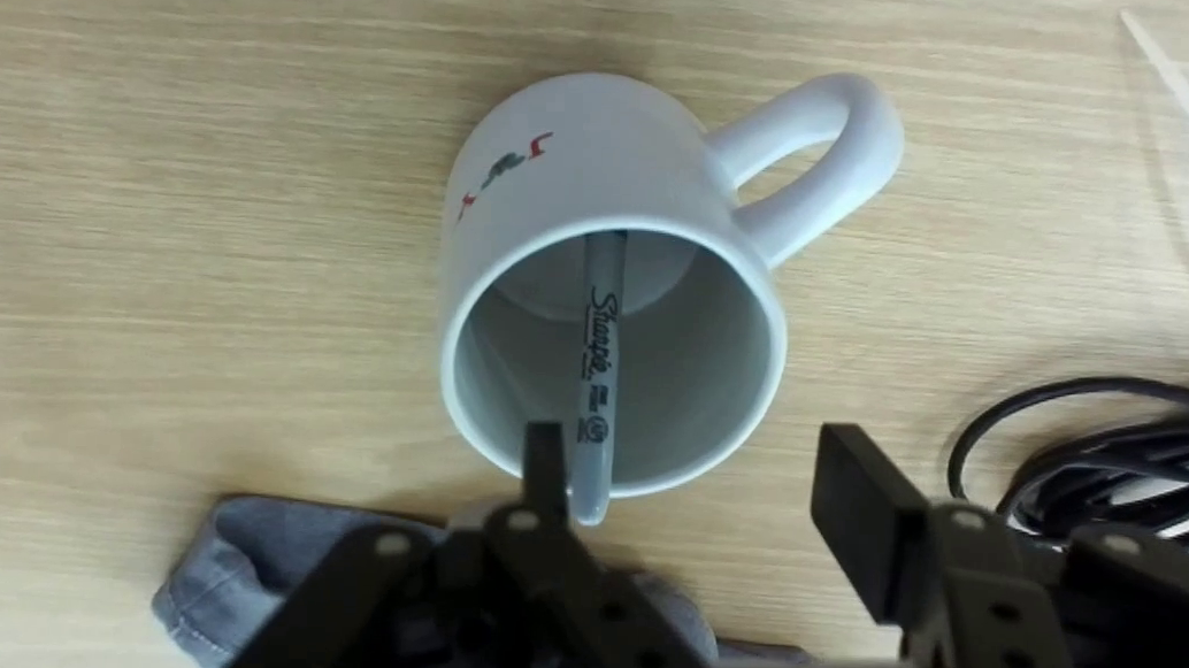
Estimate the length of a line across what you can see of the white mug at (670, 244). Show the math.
True size ≈ 11.9 cm
Opposite edges: (669, 487), (671, 98)
Size in pixels = √((671 - 669)² + (487 - 98)²) = 389 px
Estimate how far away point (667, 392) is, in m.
0.272
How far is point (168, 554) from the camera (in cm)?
38.7
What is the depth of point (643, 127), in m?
0.236
